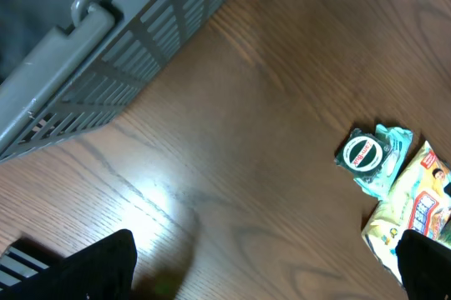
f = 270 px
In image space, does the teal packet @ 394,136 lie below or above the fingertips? Above
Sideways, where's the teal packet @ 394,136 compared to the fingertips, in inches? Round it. Right by 8 in
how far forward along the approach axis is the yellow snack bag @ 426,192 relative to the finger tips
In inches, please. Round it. 11 in
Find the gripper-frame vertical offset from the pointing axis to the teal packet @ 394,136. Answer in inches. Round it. Down by 4 in
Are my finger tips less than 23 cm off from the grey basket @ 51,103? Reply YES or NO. YES
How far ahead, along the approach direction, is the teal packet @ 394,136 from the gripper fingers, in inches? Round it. 12 in
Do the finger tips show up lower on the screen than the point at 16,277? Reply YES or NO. NO
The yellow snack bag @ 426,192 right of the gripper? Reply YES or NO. YES
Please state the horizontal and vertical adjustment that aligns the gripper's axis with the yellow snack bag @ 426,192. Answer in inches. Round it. Right by 10 in; down by 7 in
